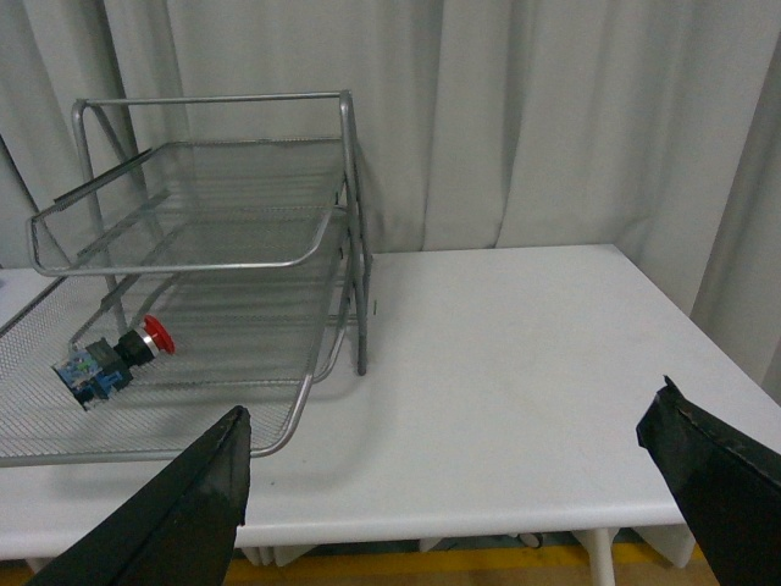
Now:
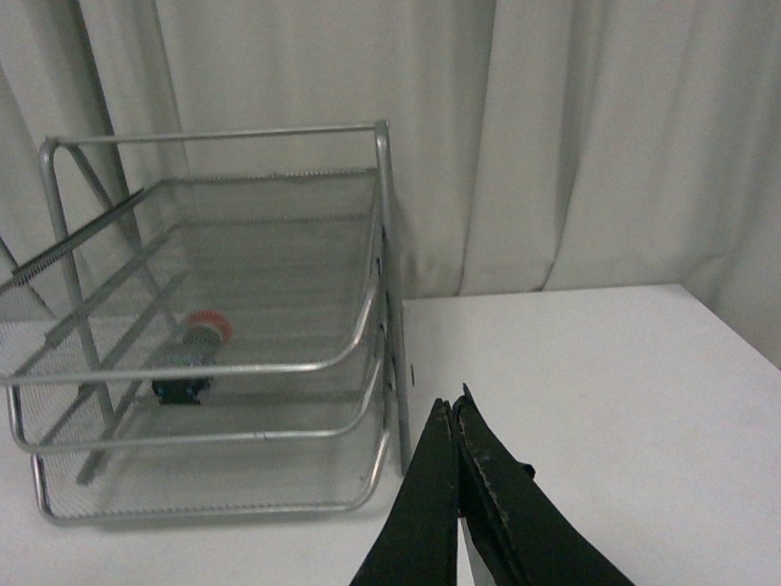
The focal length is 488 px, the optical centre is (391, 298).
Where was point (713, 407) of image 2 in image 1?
[616, 332]
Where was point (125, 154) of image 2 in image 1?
[136, 120]
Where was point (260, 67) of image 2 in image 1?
[250, 47]
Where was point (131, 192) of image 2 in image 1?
[140, 151]
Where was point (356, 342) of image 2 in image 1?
[316, 247]
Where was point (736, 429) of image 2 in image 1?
[630, 346]
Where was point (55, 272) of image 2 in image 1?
[83, 206]
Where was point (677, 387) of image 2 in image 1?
[591, 318]
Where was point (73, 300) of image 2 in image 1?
[97, 230]
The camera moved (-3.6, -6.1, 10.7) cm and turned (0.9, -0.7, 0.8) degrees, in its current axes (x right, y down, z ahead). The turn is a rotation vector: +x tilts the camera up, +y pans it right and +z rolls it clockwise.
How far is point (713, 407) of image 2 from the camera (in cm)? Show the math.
Match in image 1: (616, 332)
Lens distortion: small
Without the rotation = (616, 332) rotated by (-0.9, 0.7, -0.8) degrees = (624, 337)
Disparity in x = 624 - 713 = -89 px
Pixels from centre = 624 - 391 = 233 px
Depth = (focal length × move right - pixels from centre × move ahead) / disparity = (488 × (-3.6) - 233 × 10.7) / (-89) = (-1756.8 - 2493.1) / (-89) = -4249.9 / (-89) = 47.8 cm
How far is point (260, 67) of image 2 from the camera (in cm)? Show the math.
Match in image 1: (250, 47)
Lens distortion: small
Without the rotation = (250, 47) rotated by (-0.9, 0.7, -0.8) degrees = (254, 59)
Disparity in y = 59 - 67 = -8 px, too small to triangulate
Estimated depth ≈ 49.3 cm
